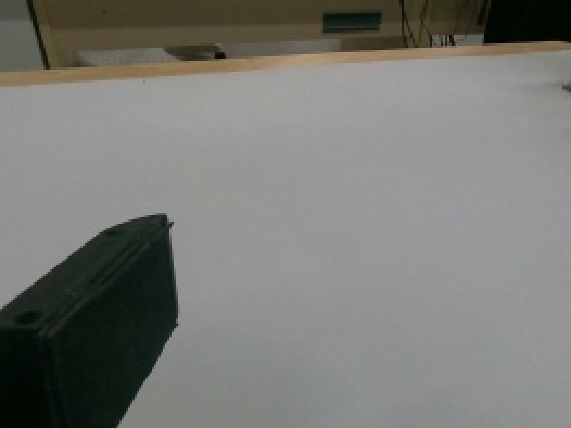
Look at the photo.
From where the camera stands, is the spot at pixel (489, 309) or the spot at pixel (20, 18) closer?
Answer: The spot at pixel (489, 309).
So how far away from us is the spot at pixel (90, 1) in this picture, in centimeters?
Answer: 128.9 centimeters.
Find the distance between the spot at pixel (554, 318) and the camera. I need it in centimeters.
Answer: 19.2 centimeters.
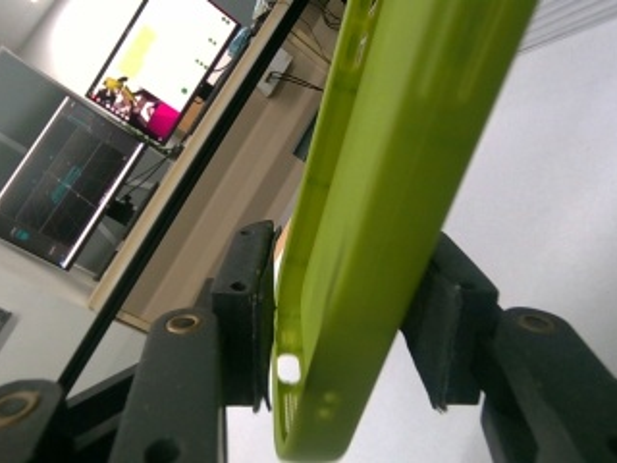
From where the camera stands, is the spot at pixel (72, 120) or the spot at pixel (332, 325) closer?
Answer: The spot at pixel (332, 325).
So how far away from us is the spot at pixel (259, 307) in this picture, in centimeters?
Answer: 7.9 centimeters.
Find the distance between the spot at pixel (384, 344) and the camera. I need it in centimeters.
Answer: 8.0 centimeters.
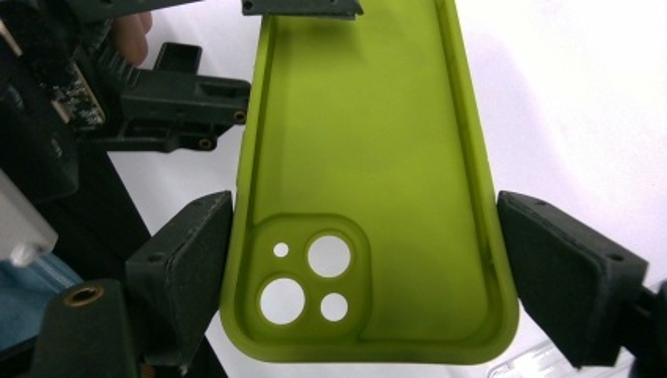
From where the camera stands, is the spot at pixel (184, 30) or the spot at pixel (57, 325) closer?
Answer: The spot at pixel (57, 325).
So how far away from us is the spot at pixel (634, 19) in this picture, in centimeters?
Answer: 23.4 centimeters.
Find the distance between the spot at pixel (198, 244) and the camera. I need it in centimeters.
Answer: 7.1 centimeters.
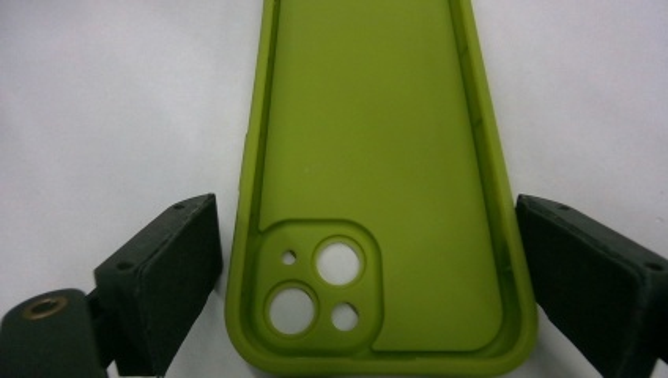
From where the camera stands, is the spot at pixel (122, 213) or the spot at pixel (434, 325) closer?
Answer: The spot at pixel (434, 325).
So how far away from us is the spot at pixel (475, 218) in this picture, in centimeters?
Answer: 8.9 centimeters.
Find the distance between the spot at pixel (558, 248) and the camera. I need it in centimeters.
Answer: 7.1 centimeters.
